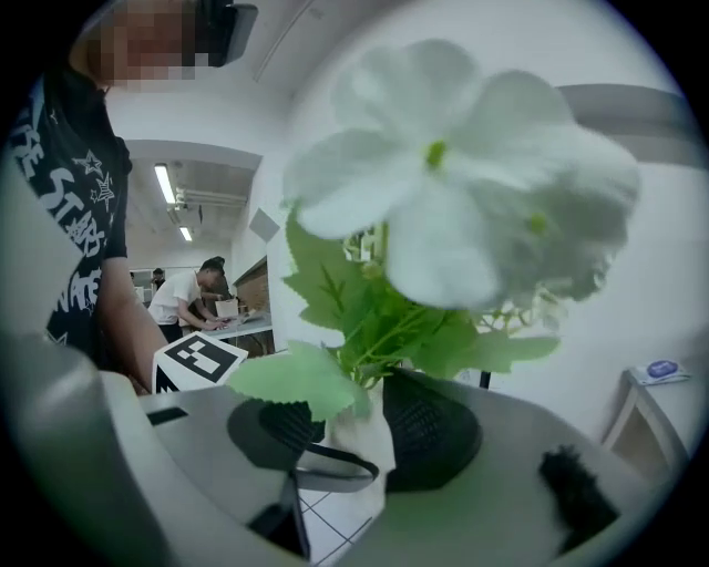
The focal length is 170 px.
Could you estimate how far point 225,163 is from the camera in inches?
39.57

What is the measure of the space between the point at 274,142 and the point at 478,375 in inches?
73.91

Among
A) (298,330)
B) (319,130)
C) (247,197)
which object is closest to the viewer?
(319,130)

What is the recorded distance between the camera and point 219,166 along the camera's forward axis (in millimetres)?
1823

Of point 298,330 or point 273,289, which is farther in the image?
point 273,289

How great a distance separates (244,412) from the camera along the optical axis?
4.7cm

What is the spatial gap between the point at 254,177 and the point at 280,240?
74.2 cm

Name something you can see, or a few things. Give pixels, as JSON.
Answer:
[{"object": "blooms", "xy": [443, 189]}, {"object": "green stems", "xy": [371, 367]}]

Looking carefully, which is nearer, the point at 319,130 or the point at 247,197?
the point at 319,130

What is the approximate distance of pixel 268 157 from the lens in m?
1.00

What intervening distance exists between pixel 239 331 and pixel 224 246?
200.67 inches

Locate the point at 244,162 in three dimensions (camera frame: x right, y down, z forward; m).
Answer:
(-0.944, -1.012, 1.056)

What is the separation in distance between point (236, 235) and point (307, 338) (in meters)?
3.92

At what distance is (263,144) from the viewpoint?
1029 mm

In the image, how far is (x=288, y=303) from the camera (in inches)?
42.54

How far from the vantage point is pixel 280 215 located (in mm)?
1066

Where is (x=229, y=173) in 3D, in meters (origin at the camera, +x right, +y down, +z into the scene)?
(-2.069, -1.786, 2.028)

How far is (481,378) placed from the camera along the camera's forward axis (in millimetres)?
265
